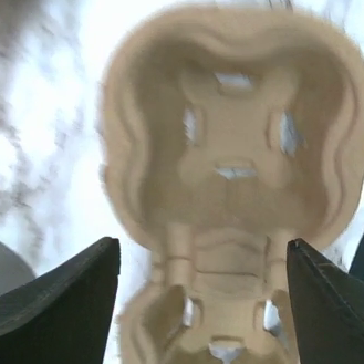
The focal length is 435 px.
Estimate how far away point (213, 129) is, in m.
0.21
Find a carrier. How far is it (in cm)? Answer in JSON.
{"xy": [235, 225], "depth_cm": 19.1}
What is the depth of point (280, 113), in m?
0.21
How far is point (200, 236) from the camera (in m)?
0.19
